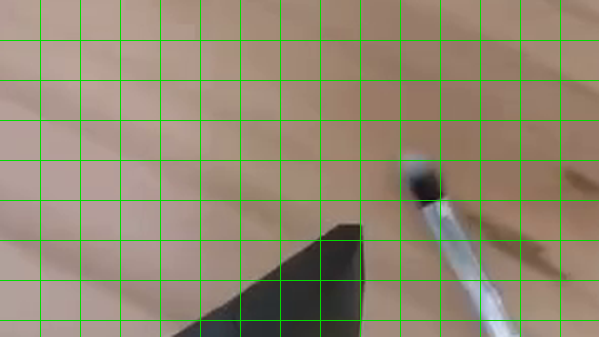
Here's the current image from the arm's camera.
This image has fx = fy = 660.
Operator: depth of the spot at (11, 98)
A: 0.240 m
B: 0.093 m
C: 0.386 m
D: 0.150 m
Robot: D: 0.150 m
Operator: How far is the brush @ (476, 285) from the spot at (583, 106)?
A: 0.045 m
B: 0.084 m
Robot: A: 0.045 m
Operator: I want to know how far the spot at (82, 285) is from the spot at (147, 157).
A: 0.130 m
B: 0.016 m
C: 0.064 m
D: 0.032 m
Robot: D: 0.032 m
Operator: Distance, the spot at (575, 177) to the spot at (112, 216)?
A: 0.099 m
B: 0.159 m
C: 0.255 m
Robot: A: 0.099 m
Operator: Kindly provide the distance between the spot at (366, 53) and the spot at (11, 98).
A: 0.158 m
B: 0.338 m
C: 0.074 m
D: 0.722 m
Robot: C: 0.074 m
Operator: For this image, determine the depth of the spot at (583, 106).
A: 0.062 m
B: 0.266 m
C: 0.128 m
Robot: C: 0.128 m
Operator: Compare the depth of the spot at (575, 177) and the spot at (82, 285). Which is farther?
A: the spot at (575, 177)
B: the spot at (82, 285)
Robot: B: the spot at (82, 285)
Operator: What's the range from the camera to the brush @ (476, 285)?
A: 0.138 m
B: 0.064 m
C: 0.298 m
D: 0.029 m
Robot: A: 0.138 m
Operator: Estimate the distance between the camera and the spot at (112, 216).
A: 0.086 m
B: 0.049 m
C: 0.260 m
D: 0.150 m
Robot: D: 0.150 m
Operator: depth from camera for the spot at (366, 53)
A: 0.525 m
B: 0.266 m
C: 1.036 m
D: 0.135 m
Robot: D: 0.135 m
